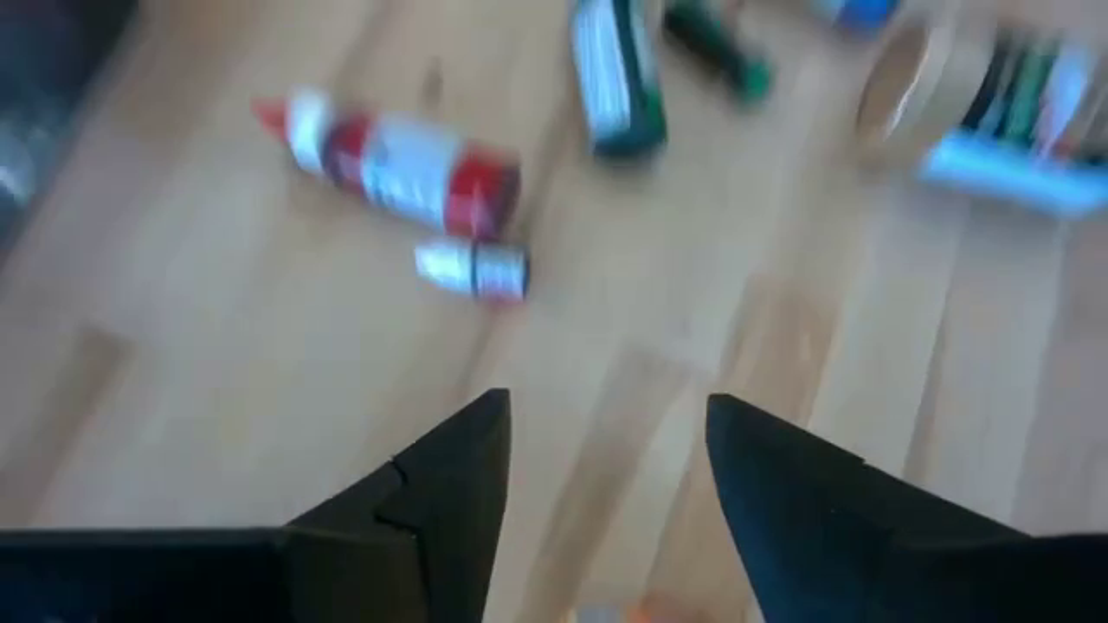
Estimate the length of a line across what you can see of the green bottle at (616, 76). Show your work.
Actual span: about 3.3 cm
Edges: (581, 84), (656, 69)
Span in the image = sqrt((656 - 581)^2 + (84 - 69)^2) = 76 px
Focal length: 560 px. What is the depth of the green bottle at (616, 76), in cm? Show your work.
Distance from the camera = focal length * actual span / span in the image = 560 * 3.3 / 76 = 24.3 cm
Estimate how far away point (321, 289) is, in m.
0.247
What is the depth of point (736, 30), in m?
0.278
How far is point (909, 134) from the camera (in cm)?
22.7
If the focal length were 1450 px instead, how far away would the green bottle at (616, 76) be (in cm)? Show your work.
Distance from the camera = focal length * actual span / span in the image = 1450 * 3.3 / 76 = 63.0 cm
